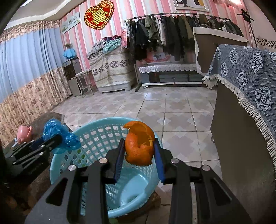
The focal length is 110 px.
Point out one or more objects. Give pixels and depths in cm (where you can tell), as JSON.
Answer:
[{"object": "orange peel", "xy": [139, 146], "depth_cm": 10.1}, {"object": "blue bag", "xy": [70, 141], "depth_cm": 16.0}, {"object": "blue patterned cloth", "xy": [250, 72]}]

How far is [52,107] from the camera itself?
2067 millimetres

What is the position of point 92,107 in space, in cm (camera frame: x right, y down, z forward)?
(-75.5, -8.4, 161.6)

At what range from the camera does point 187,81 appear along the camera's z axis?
64.25 inches

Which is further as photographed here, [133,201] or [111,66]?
[111,66]

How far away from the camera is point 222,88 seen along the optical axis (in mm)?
447

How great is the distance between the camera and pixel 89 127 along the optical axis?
0.274 m

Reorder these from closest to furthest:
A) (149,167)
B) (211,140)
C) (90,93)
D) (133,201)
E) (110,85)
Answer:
(133,201) < (149,167) < (211,140) < (110,85) < (90,93)

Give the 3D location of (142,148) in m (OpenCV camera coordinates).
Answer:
(0.004, 0.033, 0.098)

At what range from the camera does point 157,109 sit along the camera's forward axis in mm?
1223

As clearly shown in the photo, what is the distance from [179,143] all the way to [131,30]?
1.661 m

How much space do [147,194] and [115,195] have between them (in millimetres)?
272

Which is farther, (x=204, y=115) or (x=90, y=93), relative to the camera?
(x=90, y=93)

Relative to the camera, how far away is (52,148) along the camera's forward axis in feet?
0.397

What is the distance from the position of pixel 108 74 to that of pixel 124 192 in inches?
74.32

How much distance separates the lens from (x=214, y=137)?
23.93 inches

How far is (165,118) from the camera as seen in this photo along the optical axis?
1.053 meters

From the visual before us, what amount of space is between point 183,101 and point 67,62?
9.025 ft
